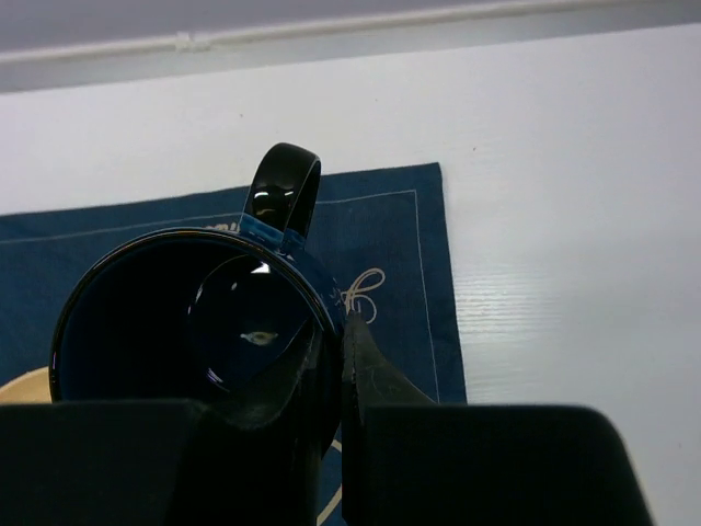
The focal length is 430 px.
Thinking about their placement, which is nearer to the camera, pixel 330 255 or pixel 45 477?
pixel 45 477

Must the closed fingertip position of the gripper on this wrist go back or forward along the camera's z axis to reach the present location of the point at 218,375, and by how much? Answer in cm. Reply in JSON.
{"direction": "forward", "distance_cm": 2.7}

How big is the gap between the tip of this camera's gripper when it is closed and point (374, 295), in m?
0.16

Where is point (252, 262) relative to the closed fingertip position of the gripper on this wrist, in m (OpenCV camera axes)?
(-0.034, -0.021, 0.020)

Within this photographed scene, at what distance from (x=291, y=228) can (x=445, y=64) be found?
0.831 ft

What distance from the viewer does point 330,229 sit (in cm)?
31.4

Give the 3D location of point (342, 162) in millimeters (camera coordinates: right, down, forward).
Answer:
(-8, -77, 324)

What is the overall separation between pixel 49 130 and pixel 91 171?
0.172ft

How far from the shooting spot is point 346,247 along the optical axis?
0.31 m

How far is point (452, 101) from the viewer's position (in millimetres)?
325

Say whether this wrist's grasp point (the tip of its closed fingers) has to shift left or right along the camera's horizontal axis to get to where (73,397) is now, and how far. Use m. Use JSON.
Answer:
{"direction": "left", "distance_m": 0.082}

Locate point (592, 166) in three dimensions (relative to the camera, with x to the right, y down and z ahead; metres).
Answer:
(0.173, -0.072, 0.311)

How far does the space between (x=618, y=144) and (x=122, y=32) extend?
1.242 ft

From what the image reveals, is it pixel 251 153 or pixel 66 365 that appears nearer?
pixel 66 365

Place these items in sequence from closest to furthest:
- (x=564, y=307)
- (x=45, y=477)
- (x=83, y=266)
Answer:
1. (x=45, y=477)
2. (x=564, y=307)
3. (x=83, y=266)

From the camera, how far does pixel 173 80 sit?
0.35 metres

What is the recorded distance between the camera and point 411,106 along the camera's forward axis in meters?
0.33

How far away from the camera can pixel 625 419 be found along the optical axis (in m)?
0.28

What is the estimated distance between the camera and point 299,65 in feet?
1.11

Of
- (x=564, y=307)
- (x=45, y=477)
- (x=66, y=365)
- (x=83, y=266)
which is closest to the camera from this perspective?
(x=45, y=477)

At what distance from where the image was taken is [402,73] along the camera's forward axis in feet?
1.09

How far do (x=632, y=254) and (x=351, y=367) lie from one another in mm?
284

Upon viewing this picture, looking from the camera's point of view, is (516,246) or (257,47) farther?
(257,47)

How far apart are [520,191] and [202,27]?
0.877 feet

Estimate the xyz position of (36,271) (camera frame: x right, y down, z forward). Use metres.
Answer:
(-0.240, 0.004, 0.325)

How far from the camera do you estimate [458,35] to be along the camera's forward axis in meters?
0.34

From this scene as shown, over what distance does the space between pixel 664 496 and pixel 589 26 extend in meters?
0.34
